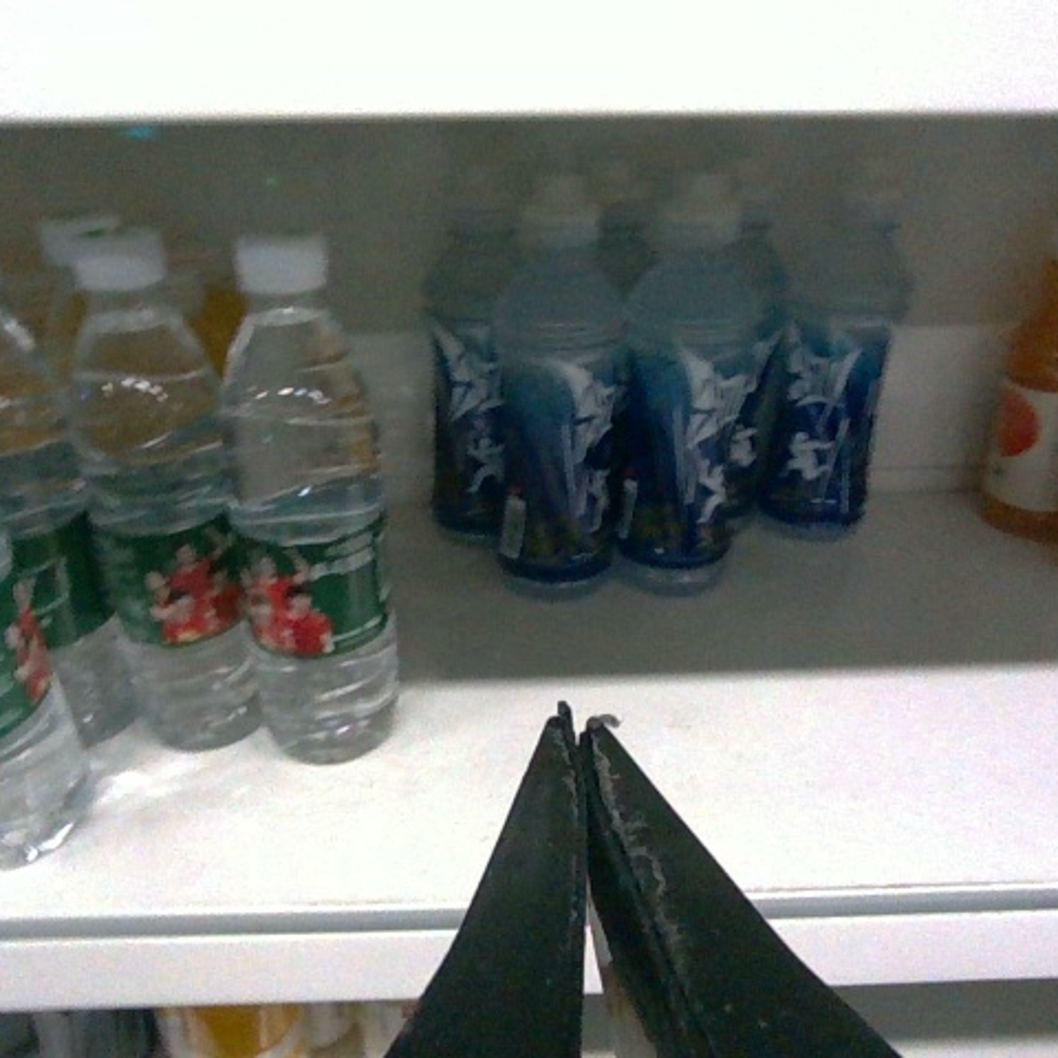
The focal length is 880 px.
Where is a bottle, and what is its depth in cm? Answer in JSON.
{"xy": [300, 428], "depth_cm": 32.7}
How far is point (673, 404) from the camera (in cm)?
46.4
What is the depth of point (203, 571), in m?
0.36
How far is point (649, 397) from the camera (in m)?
0.47
